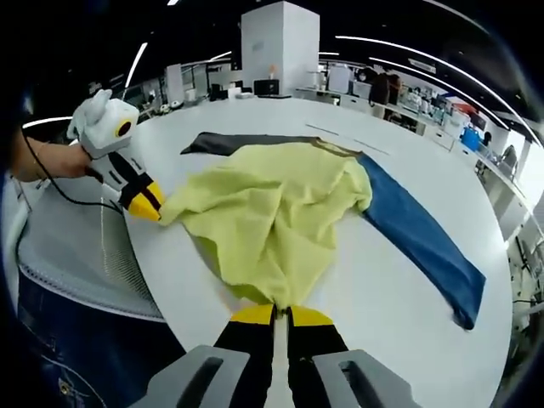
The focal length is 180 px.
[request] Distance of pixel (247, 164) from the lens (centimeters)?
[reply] roughly 29.9 cm
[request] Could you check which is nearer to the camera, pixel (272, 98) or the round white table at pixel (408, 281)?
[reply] the round white table at pixel (408, 281)
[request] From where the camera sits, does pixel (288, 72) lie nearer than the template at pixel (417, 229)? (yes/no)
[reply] no
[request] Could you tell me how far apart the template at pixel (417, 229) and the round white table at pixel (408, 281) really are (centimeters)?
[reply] roughly 9.9 cm
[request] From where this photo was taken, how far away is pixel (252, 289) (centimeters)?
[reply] roughly 15.5 cm
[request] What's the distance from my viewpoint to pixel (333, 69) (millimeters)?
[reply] roughly 1715 mm
